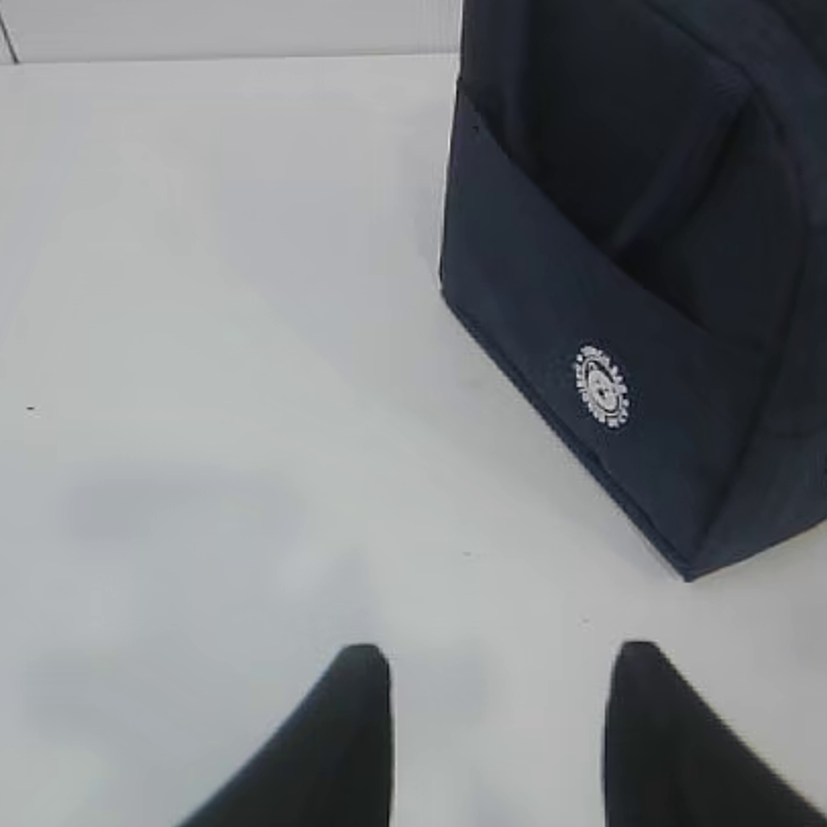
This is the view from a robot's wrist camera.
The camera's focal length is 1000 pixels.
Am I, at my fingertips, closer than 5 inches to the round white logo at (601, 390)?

nope

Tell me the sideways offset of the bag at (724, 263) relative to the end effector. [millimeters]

72 millimeters to the right, more or less.

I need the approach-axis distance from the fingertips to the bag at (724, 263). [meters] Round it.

The bag at (724, 263) is 0.21 meters ahead.

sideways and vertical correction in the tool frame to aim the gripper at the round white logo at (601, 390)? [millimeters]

Go 44 millimeters to the right and 44 millimeters down.

